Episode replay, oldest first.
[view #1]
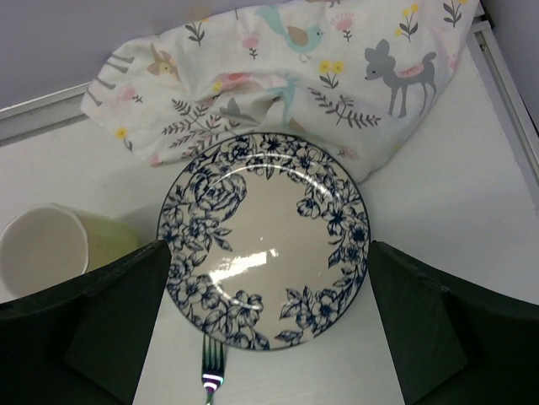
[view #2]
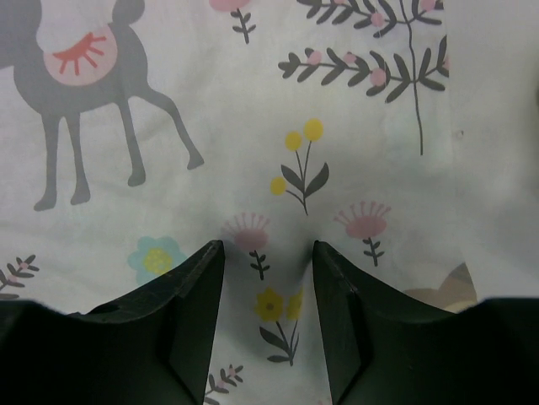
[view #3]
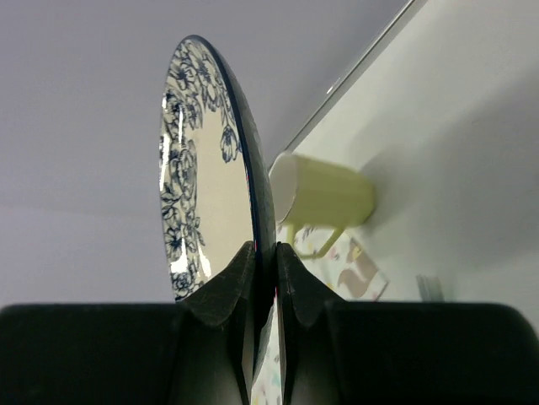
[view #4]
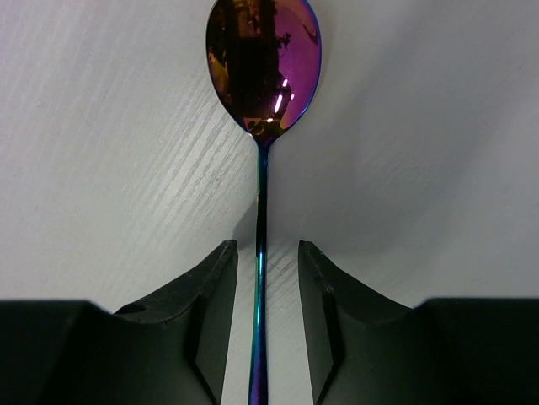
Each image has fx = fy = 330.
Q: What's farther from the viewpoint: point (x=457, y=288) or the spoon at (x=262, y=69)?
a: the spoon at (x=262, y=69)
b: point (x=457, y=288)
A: b
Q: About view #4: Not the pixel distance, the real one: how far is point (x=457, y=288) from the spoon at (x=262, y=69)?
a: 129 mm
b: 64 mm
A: a
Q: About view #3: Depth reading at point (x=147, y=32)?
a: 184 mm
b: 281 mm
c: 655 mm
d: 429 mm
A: d
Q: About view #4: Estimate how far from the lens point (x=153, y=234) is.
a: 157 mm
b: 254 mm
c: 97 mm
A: a
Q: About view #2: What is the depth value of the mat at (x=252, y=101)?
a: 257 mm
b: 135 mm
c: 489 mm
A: b
